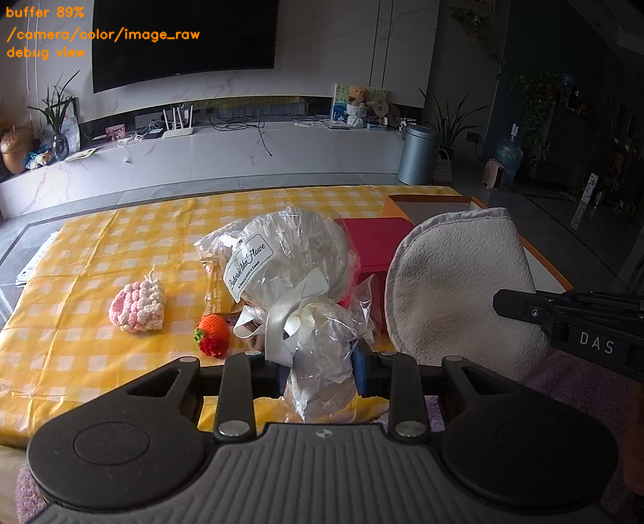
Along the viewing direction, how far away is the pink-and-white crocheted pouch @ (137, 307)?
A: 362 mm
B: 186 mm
A
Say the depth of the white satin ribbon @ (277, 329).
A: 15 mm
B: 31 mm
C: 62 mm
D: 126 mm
D
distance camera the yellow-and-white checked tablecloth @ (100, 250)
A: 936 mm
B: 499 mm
B
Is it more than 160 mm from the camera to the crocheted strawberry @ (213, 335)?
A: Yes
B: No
A
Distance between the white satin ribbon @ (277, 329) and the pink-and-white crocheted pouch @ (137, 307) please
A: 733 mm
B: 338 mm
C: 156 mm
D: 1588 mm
B
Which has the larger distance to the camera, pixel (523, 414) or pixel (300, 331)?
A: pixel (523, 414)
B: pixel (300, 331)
B
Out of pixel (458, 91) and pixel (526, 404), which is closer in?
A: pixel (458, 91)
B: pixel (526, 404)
B
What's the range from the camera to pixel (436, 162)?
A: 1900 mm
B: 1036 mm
A
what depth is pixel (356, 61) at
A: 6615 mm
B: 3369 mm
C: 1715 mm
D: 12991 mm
C
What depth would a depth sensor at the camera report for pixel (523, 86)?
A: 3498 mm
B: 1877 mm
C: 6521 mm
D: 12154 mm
B
